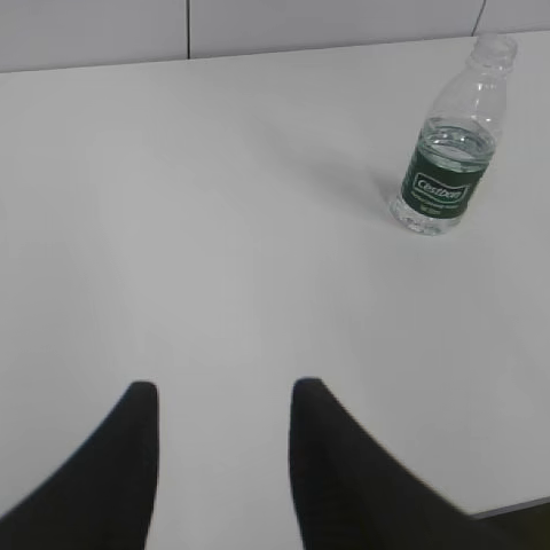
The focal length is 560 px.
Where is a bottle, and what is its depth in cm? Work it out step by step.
Position in the image: (461, 131)
Endpoints: (418, 231), (502, 35)
Apparent size = √((502 − 418)² + (231 − 35)²) = 213 px
Real size ≈ 16.2 cm
Distance = focal length × real size ÷ apparent size = 560 × 16.2 ÷ 213 = 42.6 cm
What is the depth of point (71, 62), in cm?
67.1
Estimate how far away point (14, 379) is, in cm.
38.9
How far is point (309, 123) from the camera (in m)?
0.600
